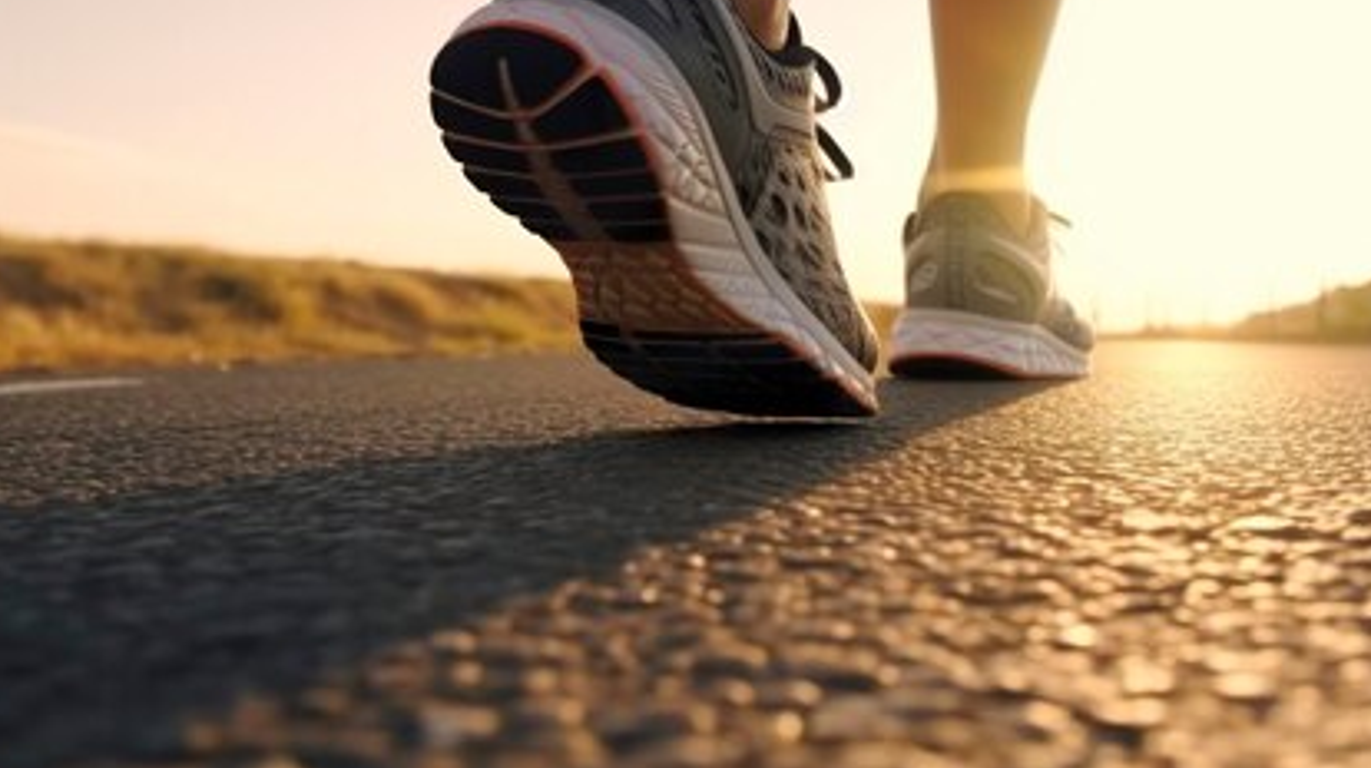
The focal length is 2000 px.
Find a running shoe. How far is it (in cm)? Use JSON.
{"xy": [985, 296], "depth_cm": 134.8}
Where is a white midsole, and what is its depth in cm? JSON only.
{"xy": [683, 173], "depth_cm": 81.8}
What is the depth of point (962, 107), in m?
1.37
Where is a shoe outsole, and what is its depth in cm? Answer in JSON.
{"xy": [634, 210], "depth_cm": 80.8}
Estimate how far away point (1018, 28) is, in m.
1.34
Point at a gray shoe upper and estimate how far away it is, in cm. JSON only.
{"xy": [720, 81], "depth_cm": 88.8}
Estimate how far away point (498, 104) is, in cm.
78.3
